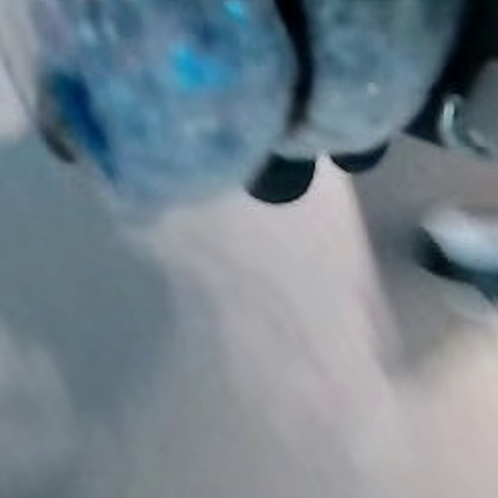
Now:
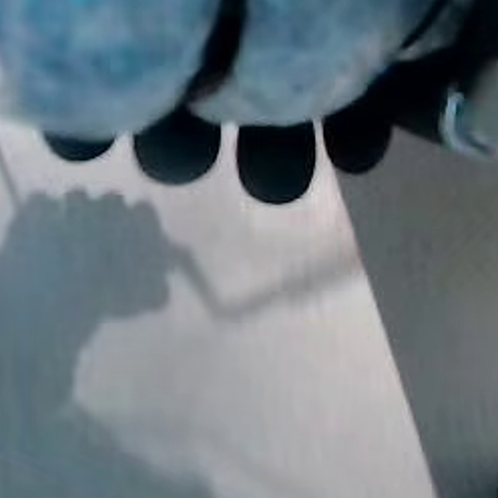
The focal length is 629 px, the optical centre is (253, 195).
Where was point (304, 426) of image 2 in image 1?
hidden
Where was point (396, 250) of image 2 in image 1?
hidden
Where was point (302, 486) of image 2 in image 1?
[242, 227]
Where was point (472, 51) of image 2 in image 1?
on the gripper
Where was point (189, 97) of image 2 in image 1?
on the gripper
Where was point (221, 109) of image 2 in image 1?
on the gripper
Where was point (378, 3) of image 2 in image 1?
on the gripper
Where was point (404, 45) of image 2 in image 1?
on the gripper
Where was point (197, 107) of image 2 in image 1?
on the gripper
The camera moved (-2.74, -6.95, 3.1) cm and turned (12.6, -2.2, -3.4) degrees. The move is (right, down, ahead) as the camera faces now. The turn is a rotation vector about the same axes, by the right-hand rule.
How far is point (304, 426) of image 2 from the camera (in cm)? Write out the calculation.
In image 1: hidden, so can't triangulate
Estimated depth ~ 42.9 cm
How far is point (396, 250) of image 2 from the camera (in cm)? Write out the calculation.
In image 1: hidden, so can't triangulate
Estimated depth ~ 47.7 cm
